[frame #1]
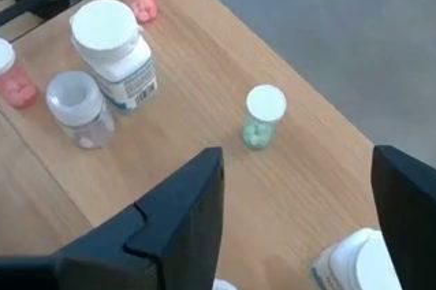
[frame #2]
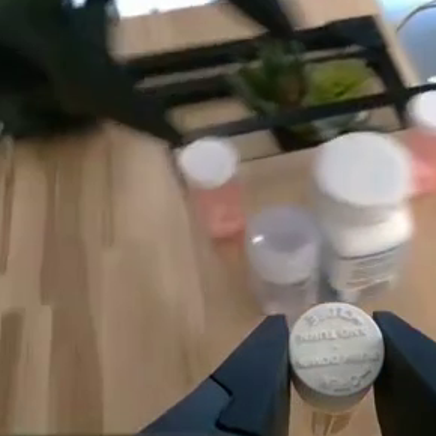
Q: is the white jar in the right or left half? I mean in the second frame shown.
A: Right
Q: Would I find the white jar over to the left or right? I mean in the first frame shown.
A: Left
